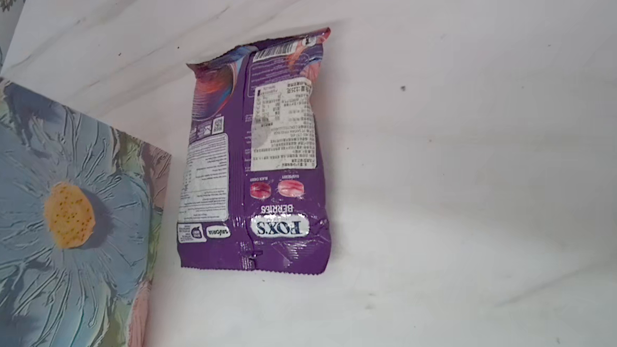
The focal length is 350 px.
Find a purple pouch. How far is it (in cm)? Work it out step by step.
Position in the image: (251, 222)
Edges: (254, 45), (254, 269)
Size in the image = 269 - 45 = 224 px
True size ≈ 16.3 cm
Depth = focal length × true size / size in the image = 350 × 16.3 / 224 = 25.5 cm
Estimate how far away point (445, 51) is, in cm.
24.0
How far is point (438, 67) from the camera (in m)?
0.240
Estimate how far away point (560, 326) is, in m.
0.182
